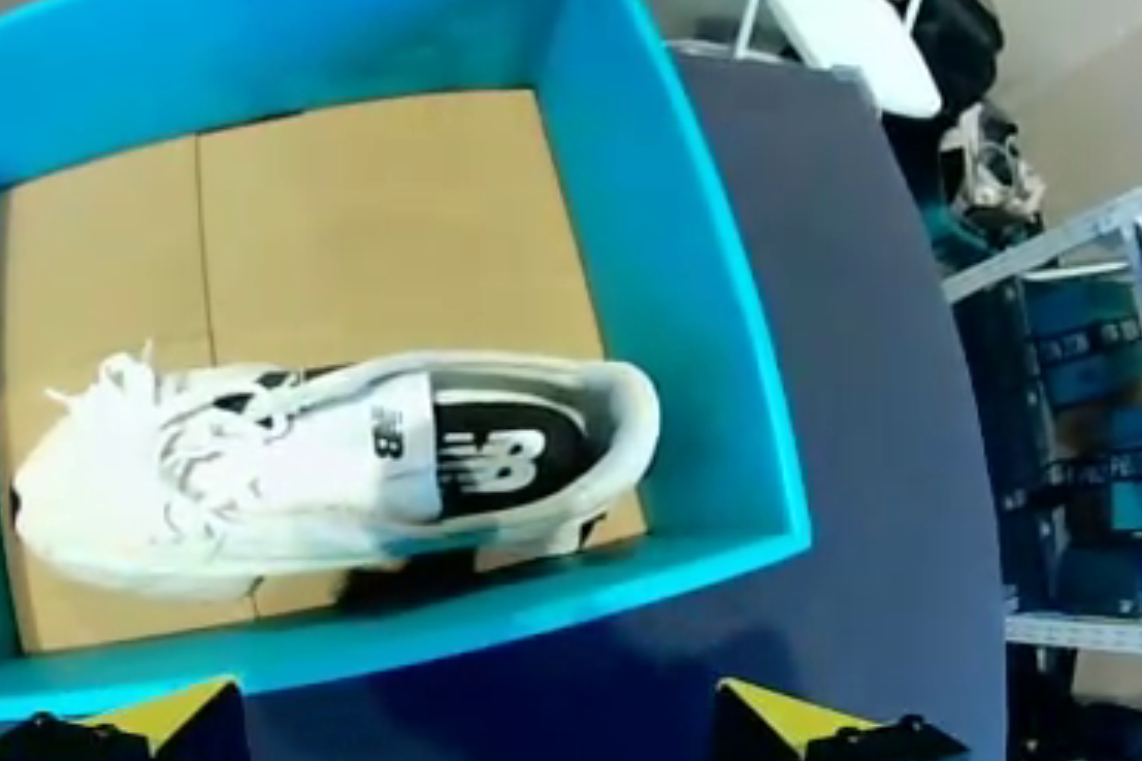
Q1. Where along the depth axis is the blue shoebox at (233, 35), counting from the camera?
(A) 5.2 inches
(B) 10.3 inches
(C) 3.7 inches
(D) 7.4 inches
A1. (B)

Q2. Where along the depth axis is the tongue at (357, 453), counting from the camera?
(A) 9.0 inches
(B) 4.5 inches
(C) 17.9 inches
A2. (A)

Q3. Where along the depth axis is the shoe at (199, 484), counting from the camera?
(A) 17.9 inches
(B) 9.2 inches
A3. (B)

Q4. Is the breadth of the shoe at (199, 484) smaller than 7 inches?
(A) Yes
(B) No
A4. (A)

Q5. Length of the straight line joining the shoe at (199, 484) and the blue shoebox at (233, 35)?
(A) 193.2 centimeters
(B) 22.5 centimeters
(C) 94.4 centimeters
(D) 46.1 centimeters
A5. (B)

